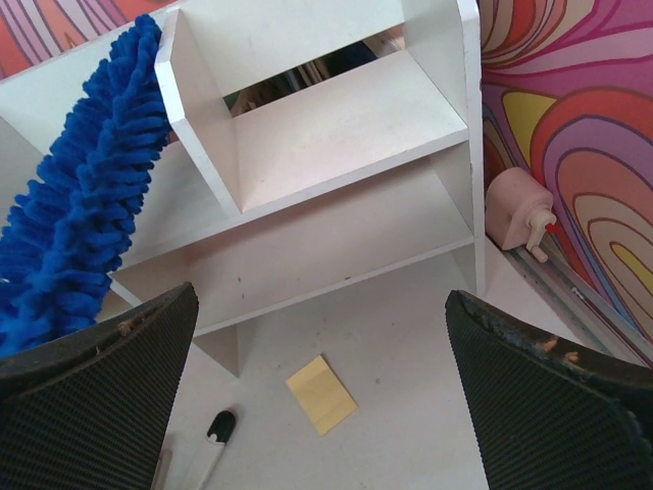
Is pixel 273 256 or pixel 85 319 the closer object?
pixel 85 319

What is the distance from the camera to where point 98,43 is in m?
0.33

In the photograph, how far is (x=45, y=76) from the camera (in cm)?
34.0

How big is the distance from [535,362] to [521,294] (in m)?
0.42

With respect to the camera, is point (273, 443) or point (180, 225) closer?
point (180, 225)

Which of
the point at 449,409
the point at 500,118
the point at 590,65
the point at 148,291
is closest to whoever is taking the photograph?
the point at 590,65

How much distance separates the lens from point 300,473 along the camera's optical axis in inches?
16.54

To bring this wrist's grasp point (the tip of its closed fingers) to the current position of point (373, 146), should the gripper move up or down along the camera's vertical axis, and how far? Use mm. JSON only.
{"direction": "up", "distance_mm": 97}

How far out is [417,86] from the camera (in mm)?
345

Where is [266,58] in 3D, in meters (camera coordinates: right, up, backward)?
(-0.053, 0.173, -0.365)

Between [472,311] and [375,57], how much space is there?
1.274ft

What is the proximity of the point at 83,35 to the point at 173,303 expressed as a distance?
640mm

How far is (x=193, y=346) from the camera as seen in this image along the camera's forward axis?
0.44 m

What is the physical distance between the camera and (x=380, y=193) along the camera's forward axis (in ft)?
1.51

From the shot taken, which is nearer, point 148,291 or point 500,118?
point 148,291

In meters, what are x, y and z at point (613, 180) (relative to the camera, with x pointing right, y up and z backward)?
(0.263, 0.063, -0.364)

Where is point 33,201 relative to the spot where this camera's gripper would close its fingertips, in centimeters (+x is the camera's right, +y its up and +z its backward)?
(-16.7, 4.5, -8.2)

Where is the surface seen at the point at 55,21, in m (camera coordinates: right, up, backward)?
(-0.380, 0.320, -0.564)

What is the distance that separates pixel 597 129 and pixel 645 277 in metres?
0.15

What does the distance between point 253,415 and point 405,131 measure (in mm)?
362

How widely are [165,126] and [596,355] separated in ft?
0.87

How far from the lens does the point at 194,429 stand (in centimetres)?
48.8

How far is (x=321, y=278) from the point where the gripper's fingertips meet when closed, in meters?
0.26

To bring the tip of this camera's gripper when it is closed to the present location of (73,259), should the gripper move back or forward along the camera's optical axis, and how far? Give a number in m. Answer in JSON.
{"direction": "forward", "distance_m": 0.065}

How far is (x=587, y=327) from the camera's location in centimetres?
43.2

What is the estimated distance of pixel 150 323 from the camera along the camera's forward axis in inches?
4.31

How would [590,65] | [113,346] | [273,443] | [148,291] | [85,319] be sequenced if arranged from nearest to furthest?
[113,346] → [85,319] → [590,65] → [148,291] → [273,443]
